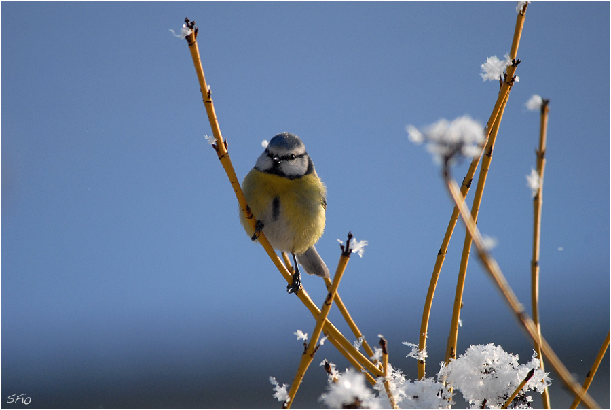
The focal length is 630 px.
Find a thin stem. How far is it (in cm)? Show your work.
Pixel: (466, 188)
Edge pixels: (420, 378), (526, 5)
Size in pixels = √((526 - 420)² + (378 - 5)²) = 388 px
Physical size ≈ 25.9 cm
Distance = focal length × physical size / size in pixels = 630 × 25.9 / 388 = 42.1 cm
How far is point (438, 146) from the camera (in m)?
0.272
